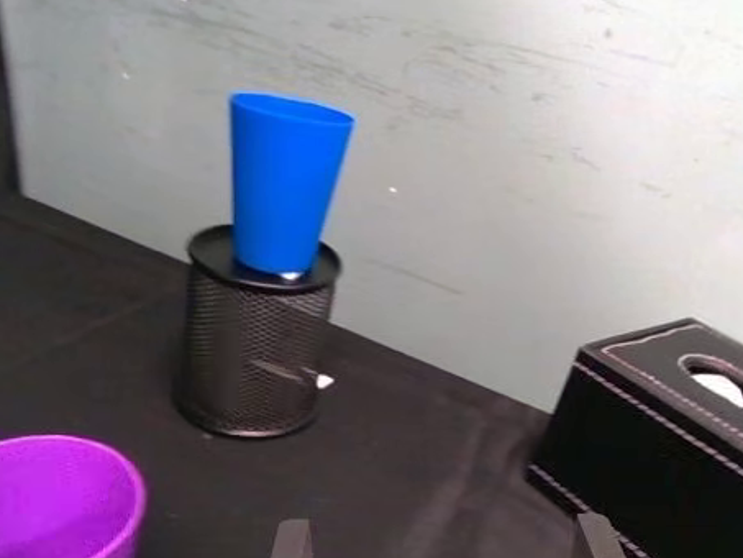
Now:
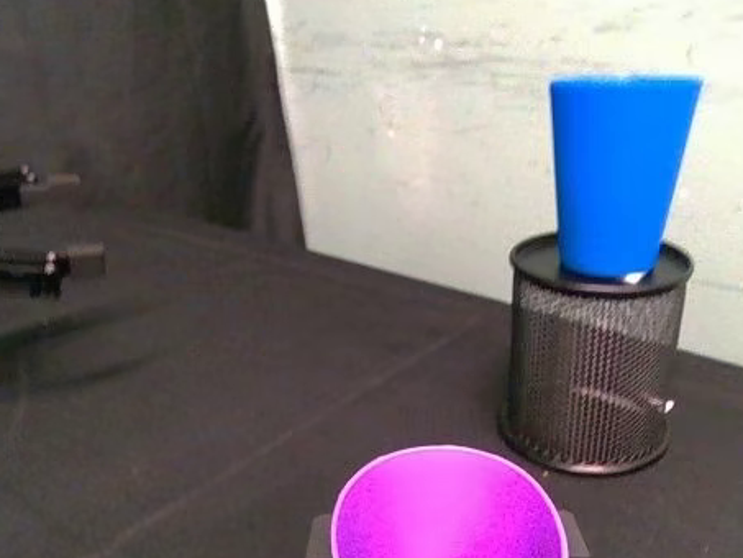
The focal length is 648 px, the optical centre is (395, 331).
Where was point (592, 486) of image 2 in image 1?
[246, 448]
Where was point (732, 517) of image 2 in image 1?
[350, 476]
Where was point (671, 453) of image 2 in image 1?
[319, 422]
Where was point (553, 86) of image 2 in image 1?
[237, 102]
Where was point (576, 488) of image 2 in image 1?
[232, 449]
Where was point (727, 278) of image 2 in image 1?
[417, 270]
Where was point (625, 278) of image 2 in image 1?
[283, 275]
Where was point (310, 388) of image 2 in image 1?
out of view
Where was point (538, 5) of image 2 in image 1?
out of view
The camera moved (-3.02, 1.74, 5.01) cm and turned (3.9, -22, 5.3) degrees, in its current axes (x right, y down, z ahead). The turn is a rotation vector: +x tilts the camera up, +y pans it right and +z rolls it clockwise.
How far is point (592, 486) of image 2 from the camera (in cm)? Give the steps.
Match in image 1: (246, 448)
Lens distortion: small
With the camera's turn undone = (246, 448) rotated by (-3.9, 22, -5.3) degrees = (511, 495)
Disparity in x = 511 - 592 = -81 px
Pixels from centre = 511 - 395 = 116 px
Depth = (focal length * move right - pixels from centre * move ahead) / disparity = (648 * (-3.02) - 116 * 5.01) / (-81) = (-1956.96 - 581.16) / (-81) = -2538.12 / (-81) = 31.3 cm
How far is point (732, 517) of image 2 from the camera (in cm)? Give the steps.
Match in image 1: (350, 476)
Lens distortion: small
With the camera's turn undone = (350, 476) rotated by (-3.9, 22, -5.3) degrees = (624, 524)
Disparity in x = 624 - 732 = -108 px
Pixels from centre = 624 - 395 = 229 px
Depth = (focal length * move right - pixels from centre * move ahead) / disparity = (648 * (-3.02) - 229 * 5.01) / (-108) = (-1956.96 - 1147.29) / (-108) = -3104.25 / (-108) = 28.7 cm
